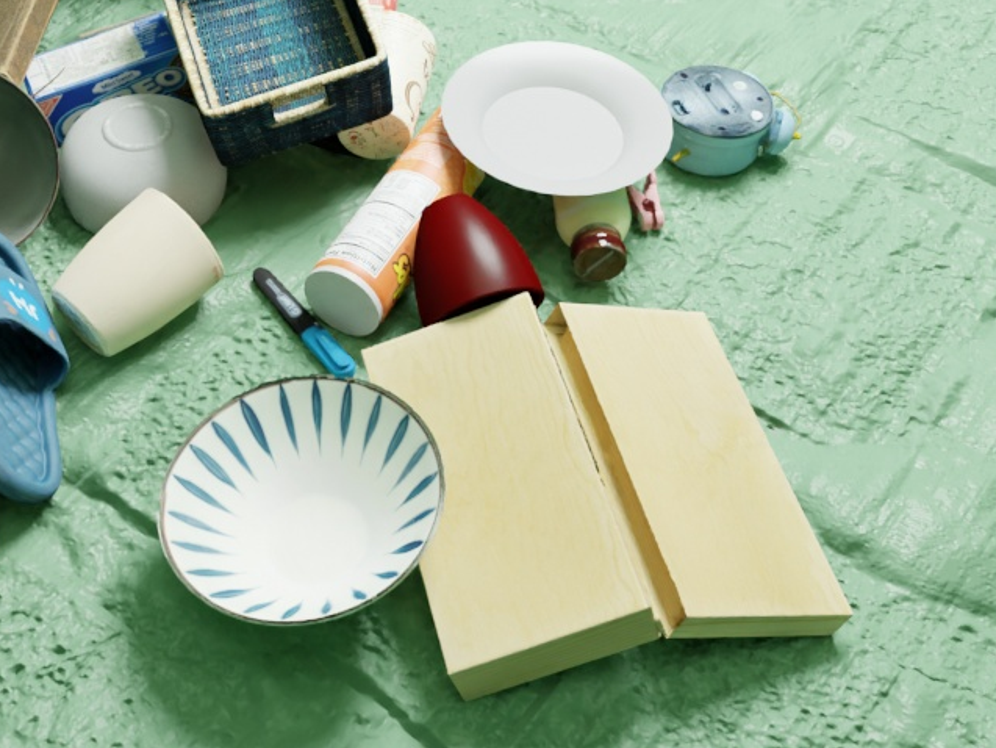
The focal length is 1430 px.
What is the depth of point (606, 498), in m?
0.871
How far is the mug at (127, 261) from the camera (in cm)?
103.6
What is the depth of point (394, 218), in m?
1.047
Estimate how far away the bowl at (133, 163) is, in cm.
112.0
